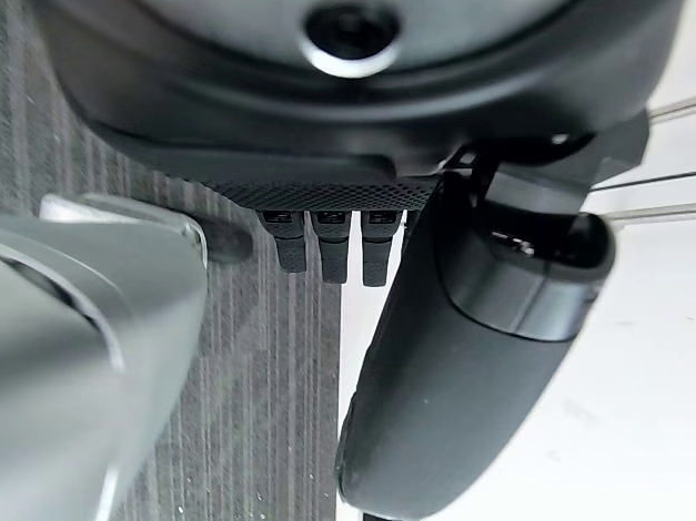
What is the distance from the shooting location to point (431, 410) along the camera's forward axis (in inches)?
2.77

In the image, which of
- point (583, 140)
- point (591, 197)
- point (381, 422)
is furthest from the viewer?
point (591, 197)

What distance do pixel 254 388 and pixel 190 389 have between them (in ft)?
0.324

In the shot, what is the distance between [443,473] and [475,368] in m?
0.032

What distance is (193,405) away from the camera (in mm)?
528

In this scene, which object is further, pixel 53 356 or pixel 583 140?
pixel 53 356

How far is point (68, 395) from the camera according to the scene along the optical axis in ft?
0.456

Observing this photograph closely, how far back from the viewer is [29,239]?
173 mm

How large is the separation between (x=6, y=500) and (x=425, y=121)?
0.564 feet

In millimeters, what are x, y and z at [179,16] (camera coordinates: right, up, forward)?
(-21, 30, 44)

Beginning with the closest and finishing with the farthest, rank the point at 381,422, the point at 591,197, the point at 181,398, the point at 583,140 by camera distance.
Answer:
the point at 583,140 < the point at 381,422 < the point at 591,197 < the point at 181,398

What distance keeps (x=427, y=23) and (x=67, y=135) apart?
55.2 cm

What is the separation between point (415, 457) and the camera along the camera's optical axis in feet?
0.248

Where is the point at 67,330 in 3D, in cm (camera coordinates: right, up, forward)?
(-12.2, -3.1, 15.1)

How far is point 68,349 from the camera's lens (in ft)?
0.483

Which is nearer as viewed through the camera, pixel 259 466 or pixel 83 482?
pixel 83 482

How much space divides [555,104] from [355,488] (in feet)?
0.303

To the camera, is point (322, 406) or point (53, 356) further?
point (322, 406)

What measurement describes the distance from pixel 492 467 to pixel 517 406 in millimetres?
331

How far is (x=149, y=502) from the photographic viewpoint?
507mm

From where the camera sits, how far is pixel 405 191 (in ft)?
0.312

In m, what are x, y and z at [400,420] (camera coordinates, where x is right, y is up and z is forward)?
(0.012, -0.036, 0.073)

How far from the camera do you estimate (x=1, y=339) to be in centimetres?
12.9
